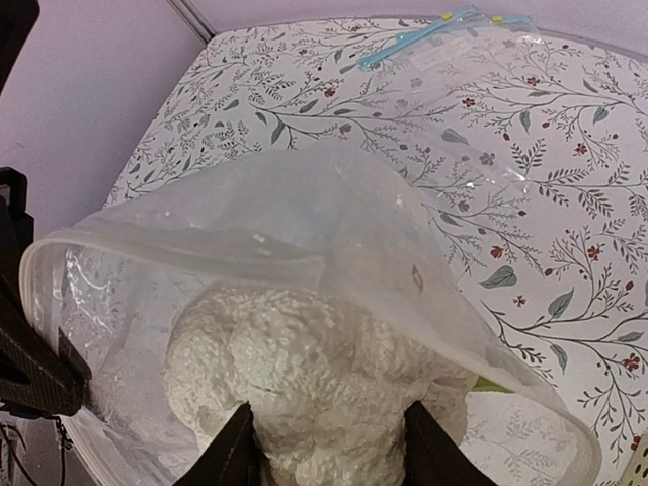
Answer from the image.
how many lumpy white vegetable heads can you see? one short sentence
There is one.
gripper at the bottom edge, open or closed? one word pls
Open
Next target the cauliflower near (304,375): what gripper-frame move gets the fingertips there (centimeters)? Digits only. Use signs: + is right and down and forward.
-0.6, -2.5, -0.5
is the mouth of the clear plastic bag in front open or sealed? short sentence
The bag's mouth is open.
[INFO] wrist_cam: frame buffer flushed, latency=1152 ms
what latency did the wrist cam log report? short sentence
The logged latency was 1152 ms.
